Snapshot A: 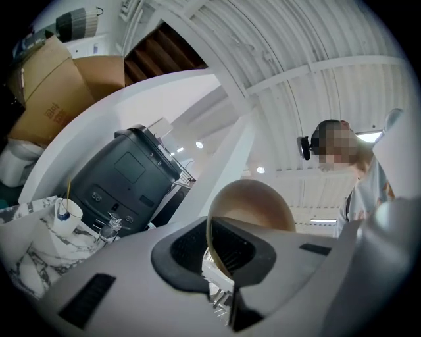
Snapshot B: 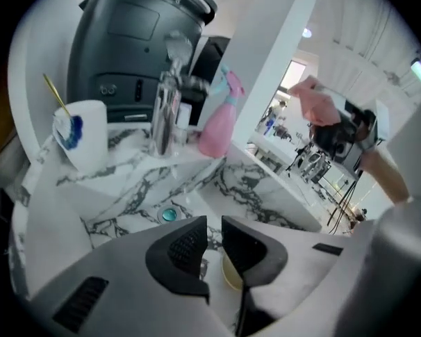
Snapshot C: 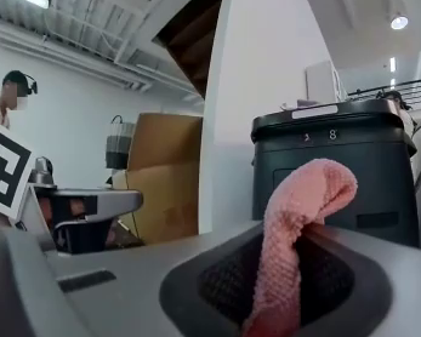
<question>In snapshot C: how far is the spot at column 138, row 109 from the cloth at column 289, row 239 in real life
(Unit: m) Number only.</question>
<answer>3.84</answer>
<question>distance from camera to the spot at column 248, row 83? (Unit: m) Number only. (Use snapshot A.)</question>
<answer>1.25</answer>
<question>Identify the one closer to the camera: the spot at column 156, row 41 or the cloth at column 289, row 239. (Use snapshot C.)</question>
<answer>cloth at column 289, row 239</answer>
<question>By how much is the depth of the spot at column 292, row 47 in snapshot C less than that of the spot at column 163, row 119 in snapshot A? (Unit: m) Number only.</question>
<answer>0.36</answer>
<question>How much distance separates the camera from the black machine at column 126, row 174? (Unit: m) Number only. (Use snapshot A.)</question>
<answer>0.47</answer>
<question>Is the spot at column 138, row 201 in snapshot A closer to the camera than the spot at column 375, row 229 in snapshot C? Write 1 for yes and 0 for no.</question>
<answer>0</answer>
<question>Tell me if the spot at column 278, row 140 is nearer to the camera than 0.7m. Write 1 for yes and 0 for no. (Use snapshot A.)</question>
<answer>0</answer>
